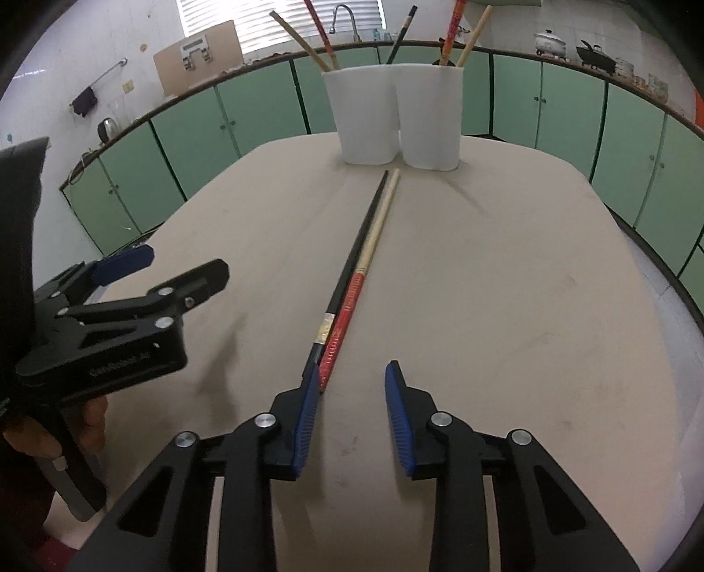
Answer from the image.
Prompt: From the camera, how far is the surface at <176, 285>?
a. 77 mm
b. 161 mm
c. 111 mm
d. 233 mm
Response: c.

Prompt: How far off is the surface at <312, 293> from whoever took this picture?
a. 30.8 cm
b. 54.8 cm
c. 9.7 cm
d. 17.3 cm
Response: d.

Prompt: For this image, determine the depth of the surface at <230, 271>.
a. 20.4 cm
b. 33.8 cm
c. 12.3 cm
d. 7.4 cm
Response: a.

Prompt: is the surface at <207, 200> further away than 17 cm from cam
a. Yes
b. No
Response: a.

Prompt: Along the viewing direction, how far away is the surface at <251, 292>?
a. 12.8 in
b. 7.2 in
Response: b.

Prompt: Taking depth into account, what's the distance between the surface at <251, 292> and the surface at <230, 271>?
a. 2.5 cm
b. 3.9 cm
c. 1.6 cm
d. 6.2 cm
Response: b.

